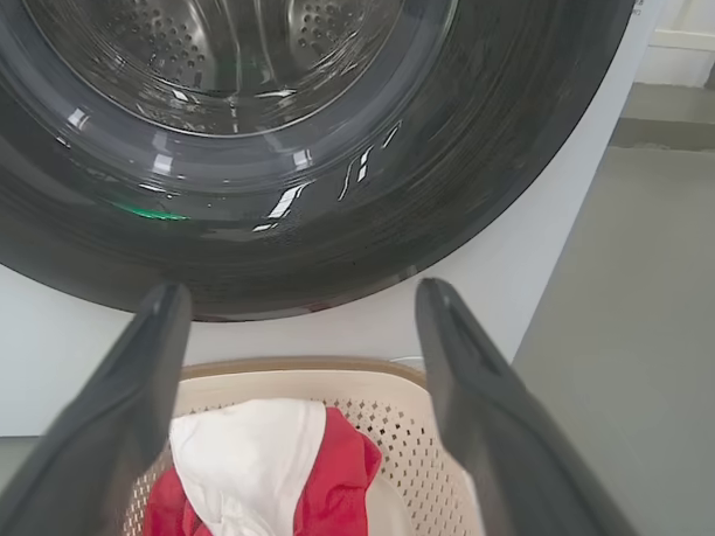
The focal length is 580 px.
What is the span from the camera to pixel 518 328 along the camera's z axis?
0.557 meters

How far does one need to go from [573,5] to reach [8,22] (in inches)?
13.50

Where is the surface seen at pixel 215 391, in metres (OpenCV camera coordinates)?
(-0.126, 0.110, 0.513)

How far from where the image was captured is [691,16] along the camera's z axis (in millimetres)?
1315

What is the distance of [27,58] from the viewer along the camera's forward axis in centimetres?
34.3

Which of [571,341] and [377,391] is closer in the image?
[377,391]

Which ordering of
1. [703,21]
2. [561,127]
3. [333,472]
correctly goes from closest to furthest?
1. [561,127]
2. [333,472]
3. [703,21]

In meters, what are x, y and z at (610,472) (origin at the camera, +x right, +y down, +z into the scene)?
(0.262, 0.212, 0.648)

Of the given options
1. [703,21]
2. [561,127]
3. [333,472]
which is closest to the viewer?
[561,127]

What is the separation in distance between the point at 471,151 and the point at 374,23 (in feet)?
0.355

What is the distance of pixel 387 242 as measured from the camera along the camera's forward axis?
1.359 feet

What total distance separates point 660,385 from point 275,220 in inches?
23.10

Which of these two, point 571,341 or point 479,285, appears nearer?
point 479,285

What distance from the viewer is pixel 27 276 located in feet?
1.277

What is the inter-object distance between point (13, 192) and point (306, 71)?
21.4 centimetres

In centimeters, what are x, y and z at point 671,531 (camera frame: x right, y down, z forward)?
(30.2, 25.4, 60.5)

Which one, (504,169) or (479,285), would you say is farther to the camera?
(479,285)

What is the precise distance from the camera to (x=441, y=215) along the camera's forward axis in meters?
0.406

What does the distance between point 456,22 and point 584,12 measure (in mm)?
72

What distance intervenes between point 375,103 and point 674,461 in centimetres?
53.5

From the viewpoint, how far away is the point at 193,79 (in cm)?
39.6

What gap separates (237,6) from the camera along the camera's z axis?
14.46 inches

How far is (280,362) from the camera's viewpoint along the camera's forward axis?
53.0 cm
